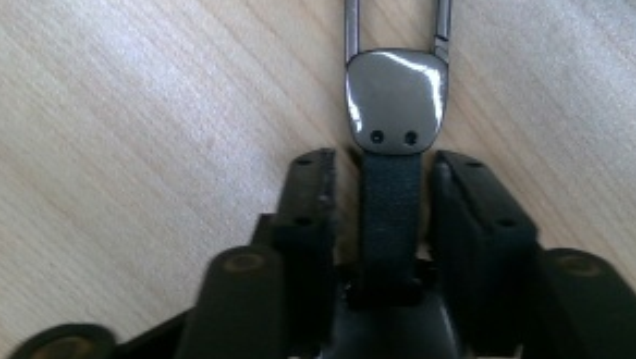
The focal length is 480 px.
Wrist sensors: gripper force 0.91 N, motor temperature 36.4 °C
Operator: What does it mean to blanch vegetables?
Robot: Boil them briefly, then cool them in ice water.
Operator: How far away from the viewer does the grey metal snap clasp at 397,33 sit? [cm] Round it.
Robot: Roughly 10 centimetres from the viewpoint.
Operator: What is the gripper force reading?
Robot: 0.91 N
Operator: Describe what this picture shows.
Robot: A black strap with a shiny grey metal clasp lies between the black fingers of a gripper, over a pale wood-grain surface.
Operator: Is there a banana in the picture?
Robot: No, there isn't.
